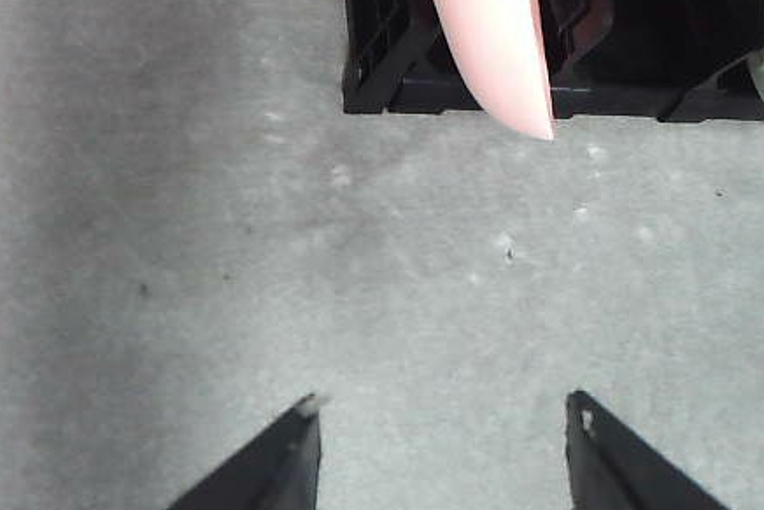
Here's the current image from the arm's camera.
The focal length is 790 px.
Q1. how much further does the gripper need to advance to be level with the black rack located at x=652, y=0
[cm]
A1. 29.1 cm or so.

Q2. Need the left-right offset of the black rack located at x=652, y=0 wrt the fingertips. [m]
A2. I'd say 0.098 m to the right.

